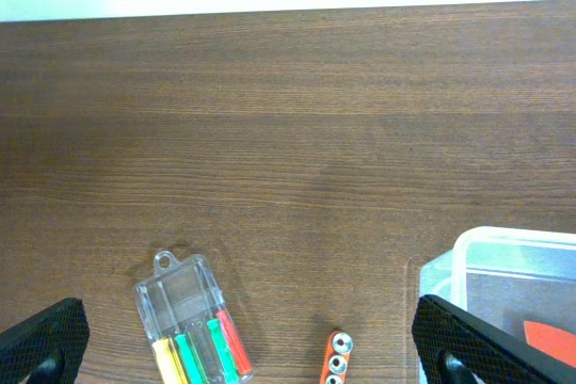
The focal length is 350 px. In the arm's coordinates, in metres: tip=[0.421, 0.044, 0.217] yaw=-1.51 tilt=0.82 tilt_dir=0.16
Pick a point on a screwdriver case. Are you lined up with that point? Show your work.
Screwdriver case: at (198, 348)
Where the gripper would land if lowered straight down: (278, 322)
Error right in the picture ≈ -0.069 m
Error up in the picture ≈ -0.022 m
Picture right, in the arm's axes = (cos(yaw), sin(yaw)) = (cos(-1.51), sin(-1.51)) = (0.061, -0.998)
Picture up, in the arm's axes = (-sin(yaw), cos(yaw)) = (0.998, 0.061)
Move = error right × picture right + error up × picture up = -0.069 × (0.061, -0.998) + (-0.022) × (0.998, 0.061) = (-0.026, 0.068) m
Goal = tip + move = (0.421, 0.044) + (-0.026, 0.068) = (0.395, 0.112) m
Distance to move = √((-0.026)² + 0.068²) = 0.073 m
Lined up (within 0.02 m)? 0.073 ≥ 0.02, so no
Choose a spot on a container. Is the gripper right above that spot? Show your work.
Container: at (513, 275)
Where the gripper would land if lowered straight down: (278, 322)
Error right in the picture ≈ 0.205 m
Error up in the picture ≈ 0.038 m
Picture right, in the arm's axes = (cos(yaw), sin(yaw)) = (cos(-1.51), sin(-1.51)) = (0.061, -0.998)
Picture up, in the arm's axes = (-sin(yaw), cos(yaw)) = (0.998, 0.061)
Move = error right × picture right + error up × picture up = 0.205 × (0.061, -0.998) + 0.038 × (0.998, 0.061) = (0.050, -0.202) m
Goal = tip + move = (0.421, 0.044) + (0.050, -0.202) = (0.471, -0.158) m
Distance to move = √(0.050² + (-0.202)²) = 0.208 m
Lined up (within 0.02 m)? 0.208 ≥ 0.02, so no
